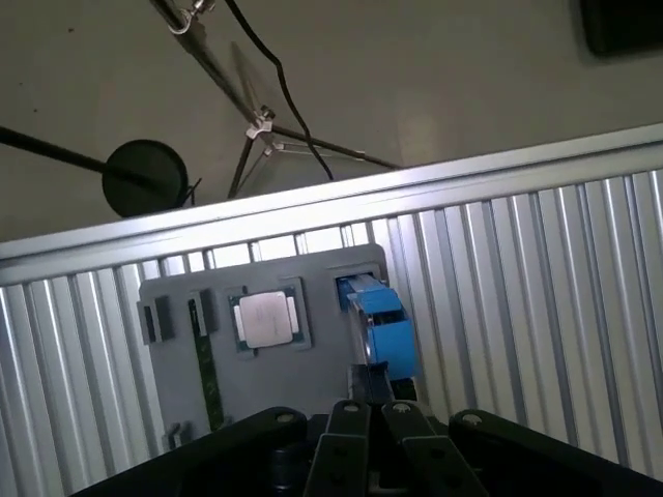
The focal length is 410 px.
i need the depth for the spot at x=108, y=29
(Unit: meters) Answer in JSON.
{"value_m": 1.141}
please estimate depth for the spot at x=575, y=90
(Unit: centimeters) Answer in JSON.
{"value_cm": 113.5}
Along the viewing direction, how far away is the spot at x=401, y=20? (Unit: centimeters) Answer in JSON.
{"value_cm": 113.8}
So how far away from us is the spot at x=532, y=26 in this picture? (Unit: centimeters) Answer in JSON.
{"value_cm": 113.8}
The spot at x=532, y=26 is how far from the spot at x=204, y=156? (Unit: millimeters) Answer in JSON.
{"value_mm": 990}
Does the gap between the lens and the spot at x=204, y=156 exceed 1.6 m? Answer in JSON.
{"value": false}
